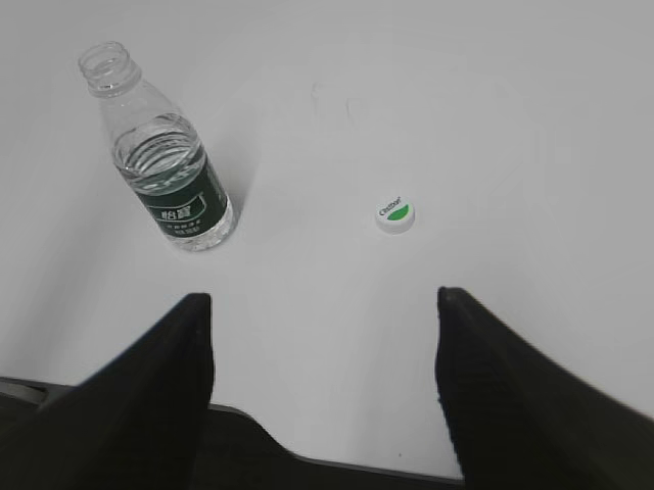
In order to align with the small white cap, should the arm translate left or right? right
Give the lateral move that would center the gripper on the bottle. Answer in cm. 10.3 to the left
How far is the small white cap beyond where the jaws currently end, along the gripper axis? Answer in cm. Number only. 25.7
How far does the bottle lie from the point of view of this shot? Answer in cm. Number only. 32.4
